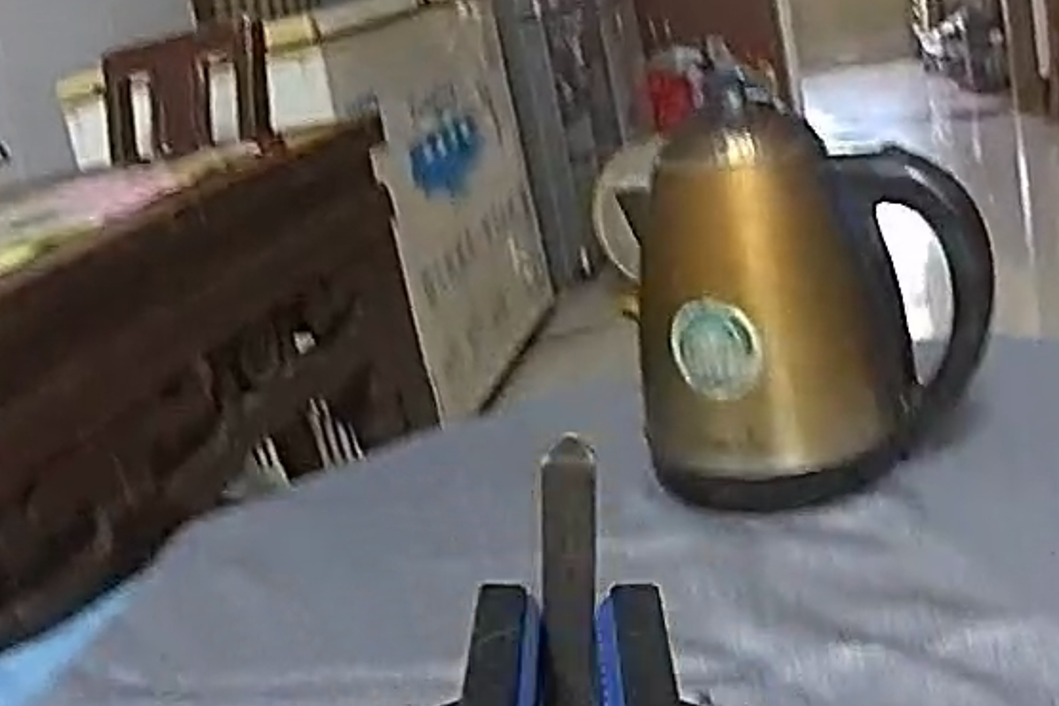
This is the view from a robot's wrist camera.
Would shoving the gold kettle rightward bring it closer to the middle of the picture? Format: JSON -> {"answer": "no"}
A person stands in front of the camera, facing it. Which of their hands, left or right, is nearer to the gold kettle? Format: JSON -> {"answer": "left"}
